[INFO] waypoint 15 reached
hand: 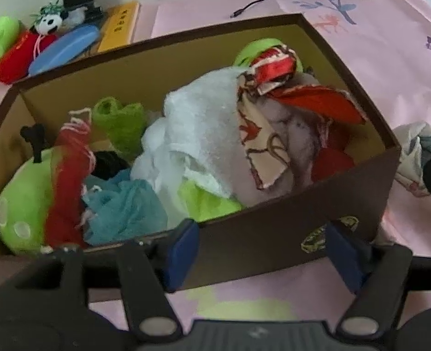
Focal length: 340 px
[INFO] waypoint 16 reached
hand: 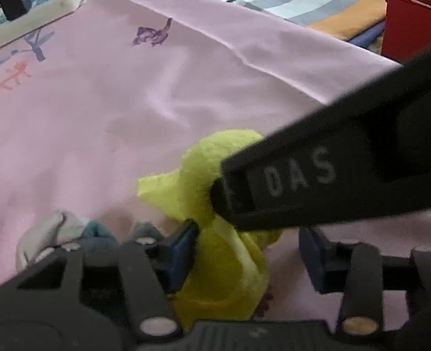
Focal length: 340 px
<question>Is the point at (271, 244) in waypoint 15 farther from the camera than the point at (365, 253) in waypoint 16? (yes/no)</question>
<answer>Yes</answer>
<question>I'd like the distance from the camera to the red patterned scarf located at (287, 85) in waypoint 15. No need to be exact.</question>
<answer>Approximately 25cm</answer>
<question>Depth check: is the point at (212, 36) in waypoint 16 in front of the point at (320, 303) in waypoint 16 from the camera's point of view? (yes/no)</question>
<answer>No</answer>
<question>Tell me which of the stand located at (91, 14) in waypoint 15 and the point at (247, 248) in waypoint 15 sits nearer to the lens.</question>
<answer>The point at (247, 248) in waypoint 15</answer>
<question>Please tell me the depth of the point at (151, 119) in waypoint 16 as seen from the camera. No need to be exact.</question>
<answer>Approximately 24cm</answer>
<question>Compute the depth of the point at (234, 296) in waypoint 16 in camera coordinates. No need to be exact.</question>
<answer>Approximately 13cm</answer>
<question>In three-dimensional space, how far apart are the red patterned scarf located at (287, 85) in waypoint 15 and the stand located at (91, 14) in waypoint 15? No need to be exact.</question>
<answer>Approximately 57cm</answer>
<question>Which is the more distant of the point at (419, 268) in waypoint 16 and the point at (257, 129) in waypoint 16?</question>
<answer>The point at (257, 129) in waypoint 16</answer>
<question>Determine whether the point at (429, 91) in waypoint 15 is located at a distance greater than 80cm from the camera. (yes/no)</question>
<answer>No</answer>
